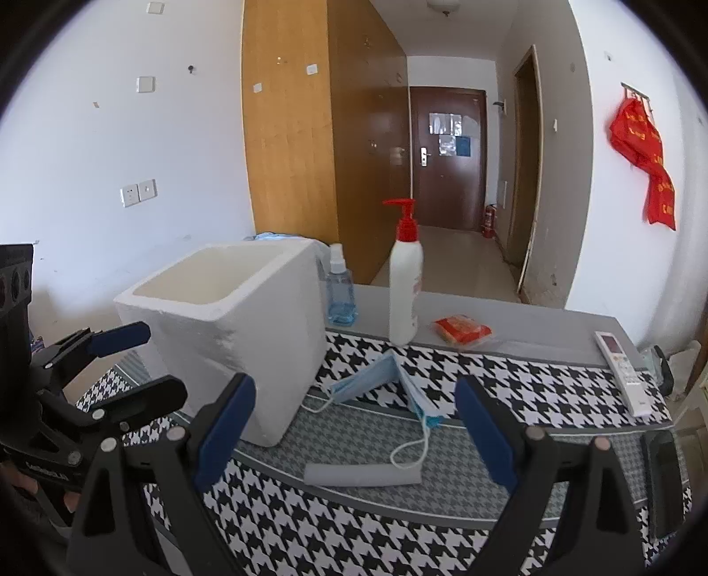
Guess how far the surface at (267, 448) is from the lens. Roughly is fine. Answer: 244 millimetres.
Depth to the surface at (394, 308), please. Roughly is fine. Answer: 356 millimetres.
Not the pixel distance, the real one: how far is the surface at (544, 219) from the surface at (179, 234)? Roughly is fine. Answer: 2142 millimetres.
Is the surface at (138, 400) in front of the surface at (179, 234), as seen from the camera? Answer: Yes.
is the surface at (302, 167) more distant from the lens than the surface at (376, 197) Answer: No.
How far is the surface at (544, 219) from where the picture was taken? Roughly is fine. Answer: 1410 millimetres.
